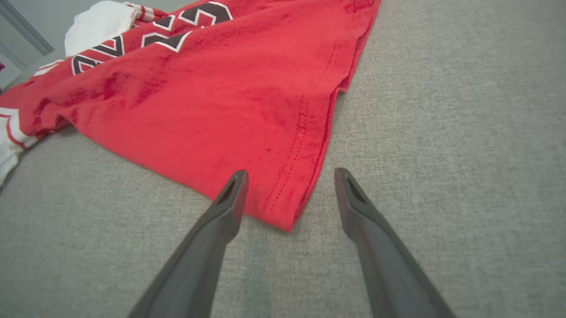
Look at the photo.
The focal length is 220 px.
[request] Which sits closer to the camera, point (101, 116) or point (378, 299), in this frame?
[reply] point (378, 299)
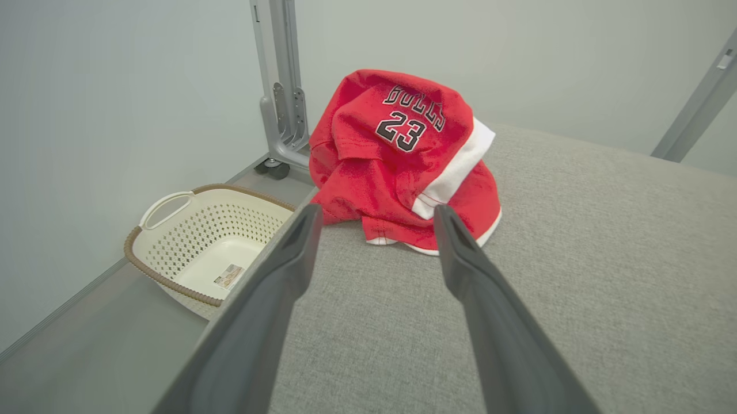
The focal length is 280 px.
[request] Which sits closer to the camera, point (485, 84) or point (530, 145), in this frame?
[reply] point (530, 145)
